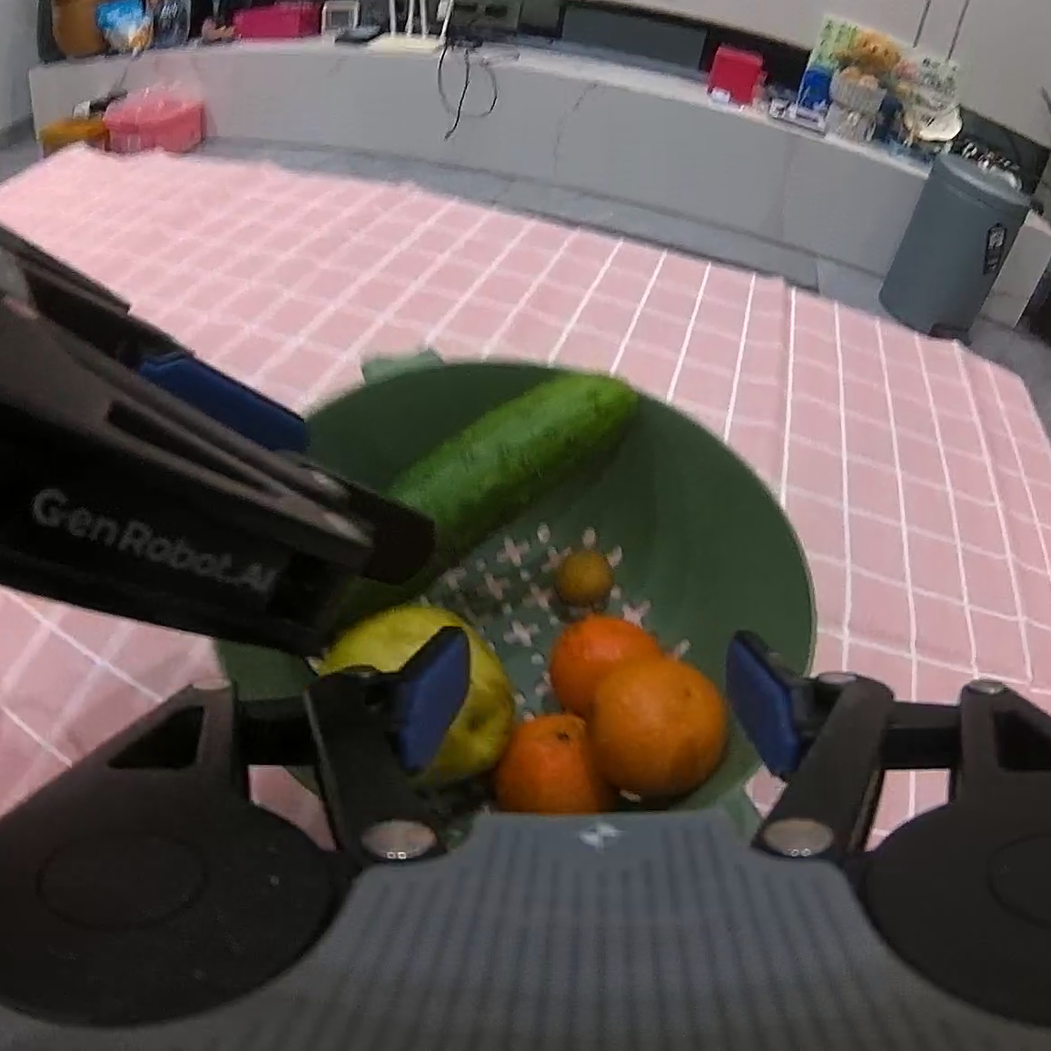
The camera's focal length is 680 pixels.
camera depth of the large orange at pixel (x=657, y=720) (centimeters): 19.1
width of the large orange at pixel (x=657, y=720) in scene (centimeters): 4.2
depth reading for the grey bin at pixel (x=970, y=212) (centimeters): 121.4
